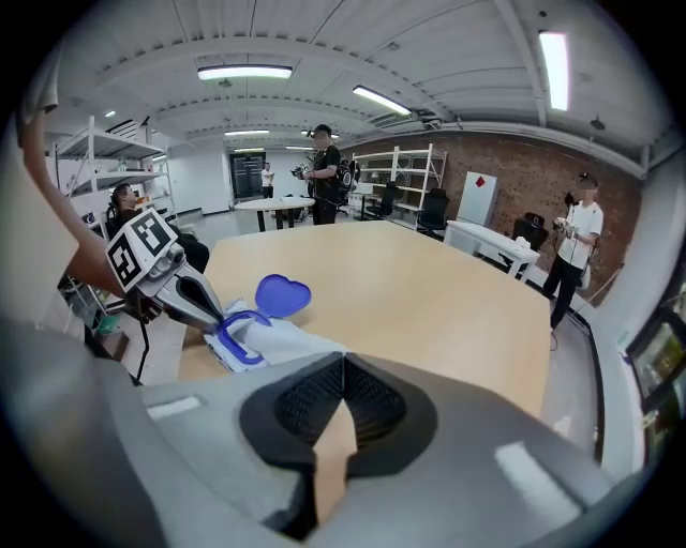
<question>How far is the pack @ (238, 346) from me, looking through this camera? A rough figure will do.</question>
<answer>0.19 meters or so.</answer>
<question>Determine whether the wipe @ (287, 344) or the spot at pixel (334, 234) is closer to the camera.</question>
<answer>Should be the wipe @ (287, 344).</answer>
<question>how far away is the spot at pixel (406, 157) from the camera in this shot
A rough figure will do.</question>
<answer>3.66 meters, roughly.</answer>
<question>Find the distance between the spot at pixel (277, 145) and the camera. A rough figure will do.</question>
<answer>Its depth is about 5.12 meters.</answer>
